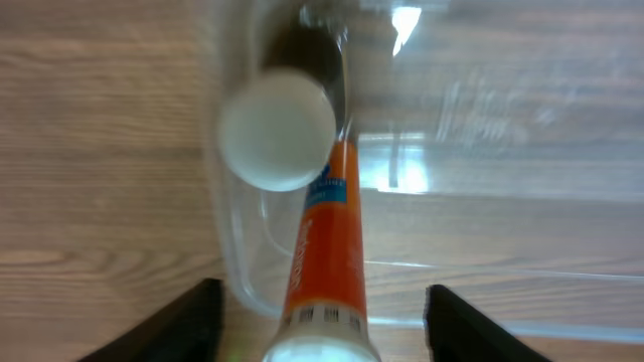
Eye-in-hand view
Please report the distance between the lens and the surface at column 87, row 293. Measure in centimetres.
28.6
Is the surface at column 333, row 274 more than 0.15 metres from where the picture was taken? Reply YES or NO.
NO.
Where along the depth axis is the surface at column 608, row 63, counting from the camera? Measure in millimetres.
173
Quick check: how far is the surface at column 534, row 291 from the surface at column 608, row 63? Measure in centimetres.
16.9
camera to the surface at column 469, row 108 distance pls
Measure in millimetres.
189
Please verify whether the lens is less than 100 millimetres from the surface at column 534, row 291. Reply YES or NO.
NO.
